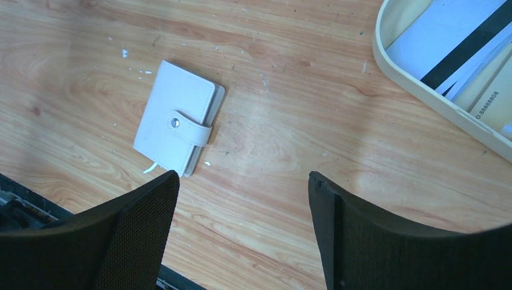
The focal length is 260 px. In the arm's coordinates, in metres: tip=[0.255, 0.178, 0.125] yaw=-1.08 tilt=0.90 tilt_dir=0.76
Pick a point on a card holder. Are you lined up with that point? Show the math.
Card holder: at (185, 96)
Spot straight below the gripper: (282, 162)
Offset right in the picture: about -0.095 m
Offset up in the picture: about 0.066 m
Picture right, in the arm's axes = (cos(yaw), sin(yaw)) = (cos(-1.08), sin(-1.08)) = (0.471, -0.882)
Picture up, in the arm's axes = (-sin(yaw), cos(yaw)) = (0.882, 0.471)
Move = offset right * picture right + offset up * picture up = -0.095 * (0.471, -0.882) + 0.066 * (0.882, 0.471) = (0.013, 0.115) m
New position = tip + move = (0.255, 0.178) + (0.013, 0.115) = (0.268, 0.293) m
Distance to move = sqrt(0.013^2 + 0.115^2) = 0.116 m
Lined up (within 0.02 m)? 0.116 >= 0.02, so no
